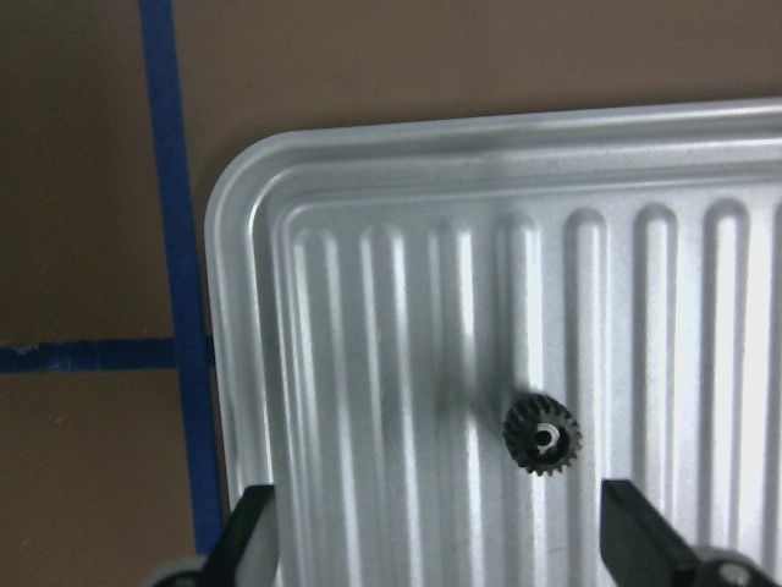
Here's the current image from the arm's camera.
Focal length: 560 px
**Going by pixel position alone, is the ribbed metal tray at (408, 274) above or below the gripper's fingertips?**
above

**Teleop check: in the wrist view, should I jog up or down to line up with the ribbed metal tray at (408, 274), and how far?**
up 63 mm

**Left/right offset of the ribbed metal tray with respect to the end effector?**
left 8 mm

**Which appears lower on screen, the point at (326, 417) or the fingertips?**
the fingertips

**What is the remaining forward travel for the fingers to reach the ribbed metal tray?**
around 17 mm

